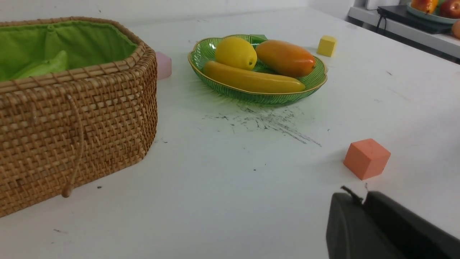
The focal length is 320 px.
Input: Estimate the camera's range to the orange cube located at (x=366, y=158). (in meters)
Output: 0.399
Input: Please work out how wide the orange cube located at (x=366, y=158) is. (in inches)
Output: 2.1
